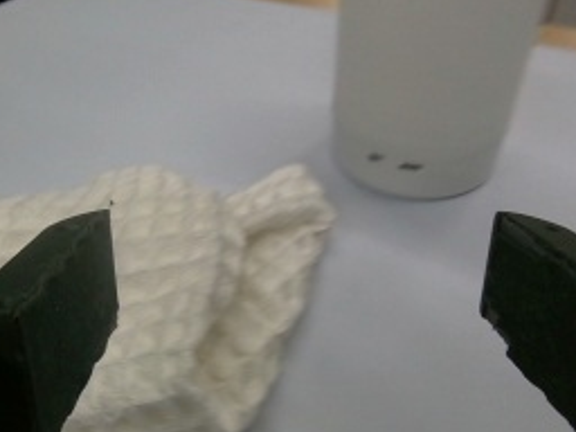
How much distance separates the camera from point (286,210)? 22.0 cm.
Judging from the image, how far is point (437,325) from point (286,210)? 7.9 cm.
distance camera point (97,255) 8.7 cm.
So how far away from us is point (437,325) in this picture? 18.7 cm.
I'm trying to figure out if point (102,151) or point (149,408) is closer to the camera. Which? Point (149,408).
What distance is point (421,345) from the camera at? 18.1 cm.
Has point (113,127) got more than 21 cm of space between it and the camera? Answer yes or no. Yes.
